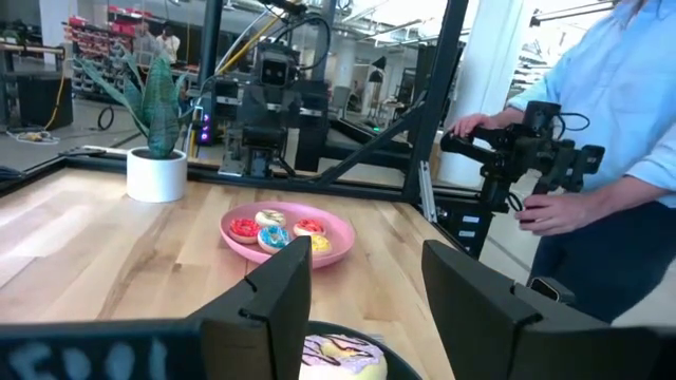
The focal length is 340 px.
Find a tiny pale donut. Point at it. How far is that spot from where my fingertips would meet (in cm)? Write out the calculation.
Where the fingertips would meet: at (372, 253), depth ≈ 11.0 cm
Tiny pale donut: at (268, 216), depth ≈ 47.0 cm
Ahead = object depth - fingertip depth = 47.0 - 11.0 = 36.0 cm
Right of the fingertips ≈ -10.9 cm
Down from the fingertips ≈ 1.3 cm
Straight-line distance = √(ahead² + right² + down²) = √(36.0² + (-10.9)² + 1.3²) = 37.6 cm
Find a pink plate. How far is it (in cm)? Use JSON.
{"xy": [297, 211], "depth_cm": 52.8}
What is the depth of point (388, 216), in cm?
62.1
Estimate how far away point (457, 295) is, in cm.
8.3
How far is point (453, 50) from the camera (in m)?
0.65
